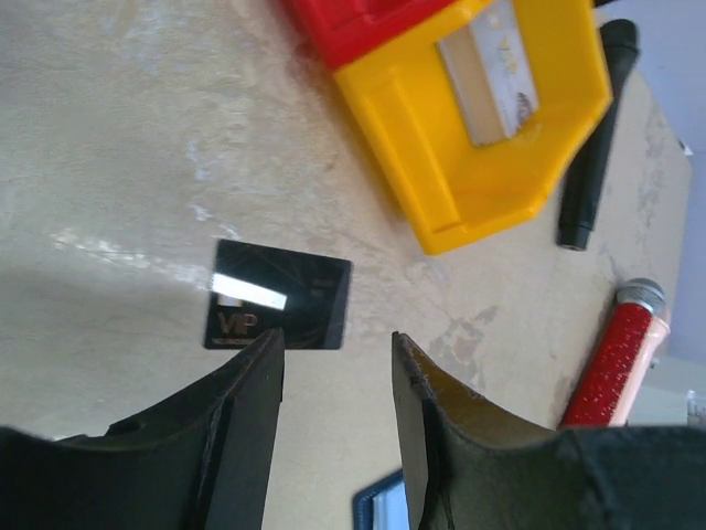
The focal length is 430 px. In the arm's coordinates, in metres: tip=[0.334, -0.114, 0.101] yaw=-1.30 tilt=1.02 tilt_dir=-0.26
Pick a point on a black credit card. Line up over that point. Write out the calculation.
Black credit card: pixel (266, 287)
Spot straight below the gripper: (233, 315)
Error right in the picture ≈ 0.017 m
Error up in the picture ≈ 0.014 m
Picture right, in the arm's axes = (cos(yaw), sin(yaw)) = (cos(-1.30), sin(-1.30)) = (0.267, -0.964)
Picture up, in the arm's axes = (-sin(yaw), cos(yaw)) = (0.964, 0.267)
Move = error right · picture right + error up · picture up = 0.017 · (0.267, -0.964) + 0.014 · (0.964, 0.267) = (0.018, -0.013) m
Target = tip + move = (0.334, -0.114) + (0.018, -0.013) = (0.352, -0.127) m
Length of the move = √(0.018² + (-0.013)²) = 0.022 m
Lined up to begin with (within 0.02 m)? 0.022 ≥ 0.02, so no
